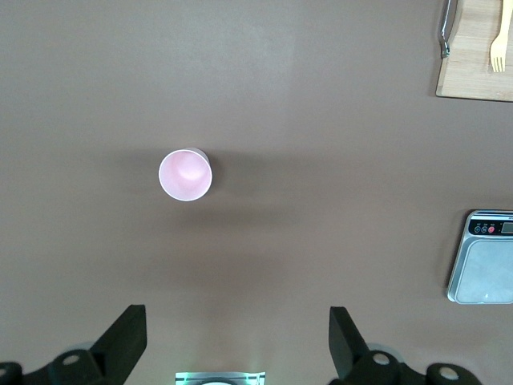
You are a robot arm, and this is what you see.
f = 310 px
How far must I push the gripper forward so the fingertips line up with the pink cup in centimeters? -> Looks like 36.5 centimeters.
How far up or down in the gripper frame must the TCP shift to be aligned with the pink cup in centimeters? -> About 7.1 centimeters up.
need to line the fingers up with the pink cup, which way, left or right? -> Left for the pink cup.
